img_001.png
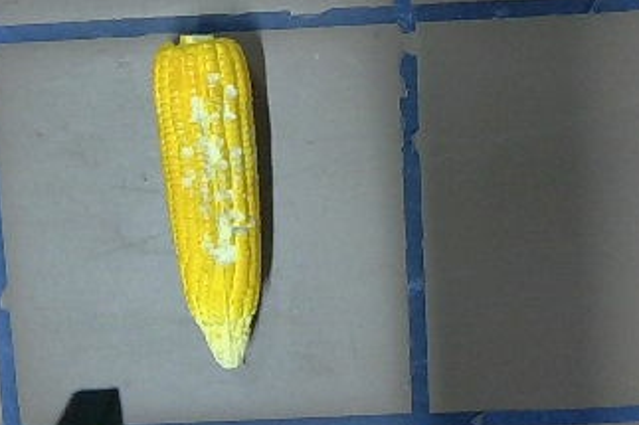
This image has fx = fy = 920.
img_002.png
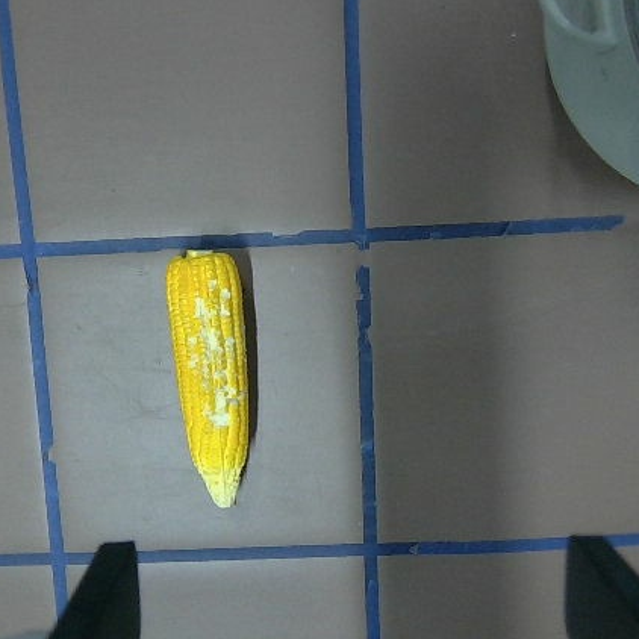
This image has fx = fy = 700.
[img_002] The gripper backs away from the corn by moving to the right.
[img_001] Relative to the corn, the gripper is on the right.
